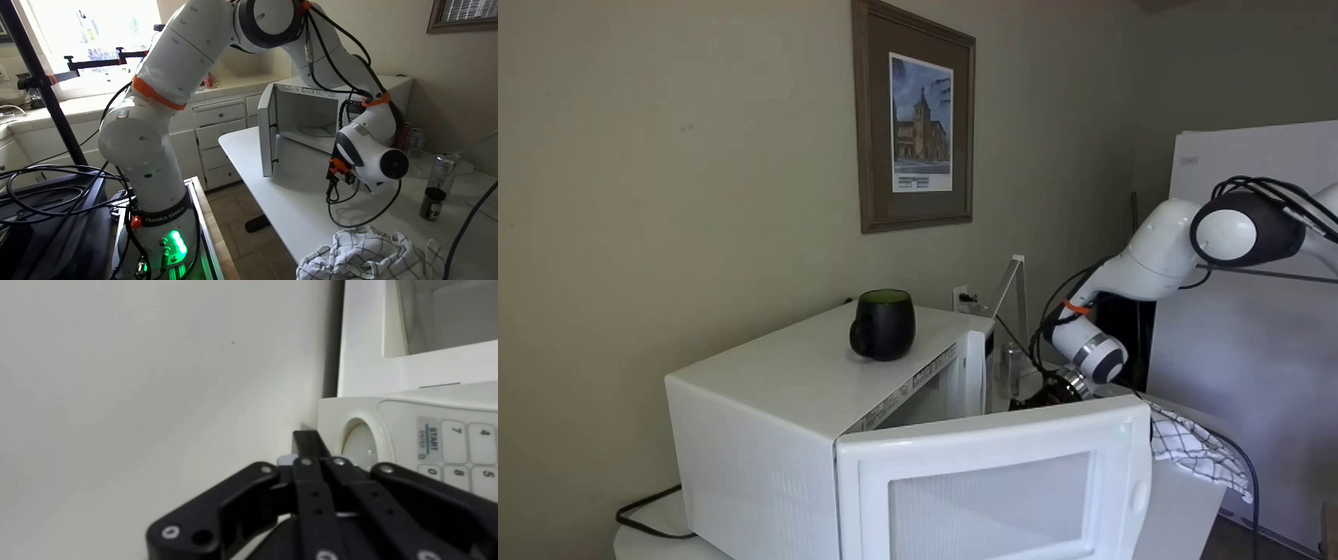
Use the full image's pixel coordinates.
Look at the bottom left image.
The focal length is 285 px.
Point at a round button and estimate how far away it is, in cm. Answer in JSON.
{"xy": [360, 444], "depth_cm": 17.3}
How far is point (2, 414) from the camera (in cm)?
7.5
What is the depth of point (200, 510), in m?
0.096
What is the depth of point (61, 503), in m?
0.084
